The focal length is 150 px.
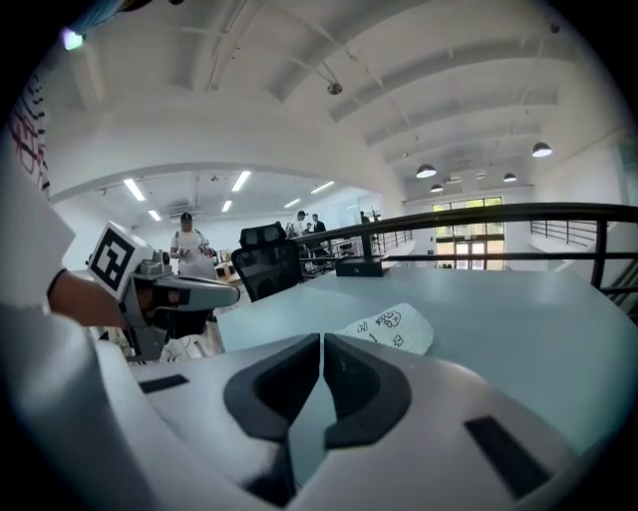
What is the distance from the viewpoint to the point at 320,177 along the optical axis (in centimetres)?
284.3

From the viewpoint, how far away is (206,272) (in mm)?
1367

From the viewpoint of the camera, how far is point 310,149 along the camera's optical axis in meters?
2.60

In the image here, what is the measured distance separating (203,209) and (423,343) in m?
6.66

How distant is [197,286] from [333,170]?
348.1cm

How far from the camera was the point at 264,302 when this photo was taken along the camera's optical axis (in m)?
0.61

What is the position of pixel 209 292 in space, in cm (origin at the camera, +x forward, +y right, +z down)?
(15.4, -13.1, 4.1)

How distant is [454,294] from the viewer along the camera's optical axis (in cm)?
36.8

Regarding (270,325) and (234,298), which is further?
(270,325)

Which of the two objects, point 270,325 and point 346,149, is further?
point 346,149

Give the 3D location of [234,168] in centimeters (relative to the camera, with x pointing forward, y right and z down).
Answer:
(180.0, -122.0, -128.5)

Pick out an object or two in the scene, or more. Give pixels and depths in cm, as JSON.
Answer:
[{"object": "pouch", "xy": [394, 326], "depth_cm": 23.3}]

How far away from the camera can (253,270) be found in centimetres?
107.1

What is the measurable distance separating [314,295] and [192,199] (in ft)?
20.52

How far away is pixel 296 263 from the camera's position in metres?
1.24

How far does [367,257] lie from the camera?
2.542 ft

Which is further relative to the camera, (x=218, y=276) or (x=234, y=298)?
(x=218, y=276)

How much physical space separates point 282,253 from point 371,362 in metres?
1.19
